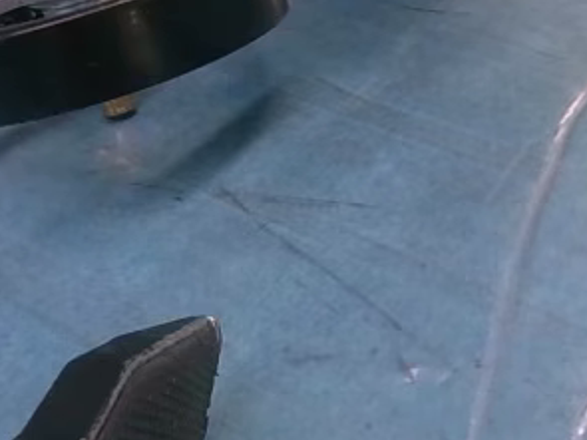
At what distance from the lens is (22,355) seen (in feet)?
0.434

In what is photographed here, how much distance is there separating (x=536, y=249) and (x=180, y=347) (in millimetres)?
78

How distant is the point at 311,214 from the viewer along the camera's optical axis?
155 millimetres

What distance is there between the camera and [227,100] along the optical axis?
0.187 m

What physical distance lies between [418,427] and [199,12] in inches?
3.15

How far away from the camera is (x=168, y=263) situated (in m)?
0.146

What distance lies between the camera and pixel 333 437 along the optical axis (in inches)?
4.52

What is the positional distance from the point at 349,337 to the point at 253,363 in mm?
16

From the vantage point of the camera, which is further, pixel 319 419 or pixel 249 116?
pixel 249 116

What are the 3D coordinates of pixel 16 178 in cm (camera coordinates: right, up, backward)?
(-5.5, 0.8, -16.8)

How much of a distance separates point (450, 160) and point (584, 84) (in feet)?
0.155

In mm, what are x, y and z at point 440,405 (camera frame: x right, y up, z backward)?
(23, -29, -118)

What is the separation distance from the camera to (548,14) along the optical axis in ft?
0.705

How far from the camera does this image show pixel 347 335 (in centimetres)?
13.0

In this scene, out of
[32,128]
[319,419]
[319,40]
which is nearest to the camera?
[319,419]

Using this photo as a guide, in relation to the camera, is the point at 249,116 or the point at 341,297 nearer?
the point at 341,297

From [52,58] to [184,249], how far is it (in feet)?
0.128

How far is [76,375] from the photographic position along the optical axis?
0.082m

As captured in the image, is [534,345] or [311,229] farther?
[311,229]

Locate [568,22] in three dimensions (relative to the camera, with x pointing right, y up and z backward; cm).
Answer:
(7.5, 5.4, -21.1)

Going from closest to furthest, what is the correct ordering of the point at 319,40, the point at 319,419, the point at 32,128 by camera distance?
the point at 319,419 < the point at 32,128 < the point at 319,40

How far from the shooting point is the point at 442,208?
155mm

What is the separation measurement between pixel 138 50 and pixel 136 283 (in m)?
0.040
